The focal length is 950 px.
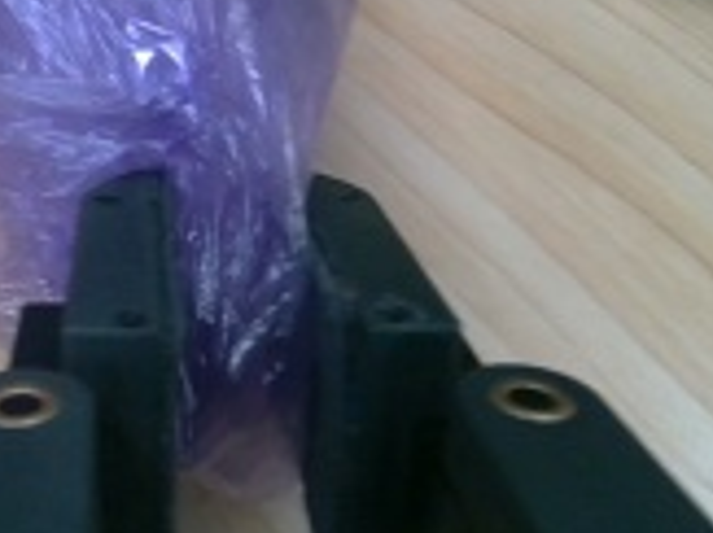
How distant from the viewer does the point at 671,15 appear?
0.165 m

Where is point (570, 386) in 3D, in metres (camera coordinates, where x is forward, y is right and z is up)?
(0.074, 0.015, -0.008)

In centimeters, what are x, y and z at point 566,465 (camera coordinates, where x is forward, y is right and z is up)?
(6.7, 1.3, -1.3)

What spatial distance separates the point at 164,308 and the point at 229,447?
0.069 ft

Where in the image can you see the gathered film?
[234, 325]

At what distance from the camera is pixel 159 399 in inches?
2.73

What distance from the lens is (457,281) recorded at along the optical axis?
0.131 m

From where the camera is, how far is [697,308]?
0.454 ft

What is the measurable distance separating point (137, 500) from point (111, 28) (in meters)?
0.048

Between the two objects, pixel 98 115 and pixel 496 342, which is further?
pixel 496 342

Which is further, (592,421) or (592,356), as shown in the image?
(592,356)

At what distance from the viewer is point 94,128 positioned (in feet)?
0.300

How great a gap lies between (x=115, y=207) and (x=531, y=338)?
6.4 cm

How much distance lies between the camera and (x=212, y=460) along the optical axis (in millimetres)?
88

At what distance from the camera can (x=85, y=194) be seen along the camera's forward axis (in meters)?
0.087

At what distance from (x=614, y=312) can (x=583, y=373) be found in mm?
11

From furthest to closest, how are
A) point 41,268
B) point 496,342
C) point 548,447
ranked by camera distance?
point 496,342 → point 41,268 → point 548,447

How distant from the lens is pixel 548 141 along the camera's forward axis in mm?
146
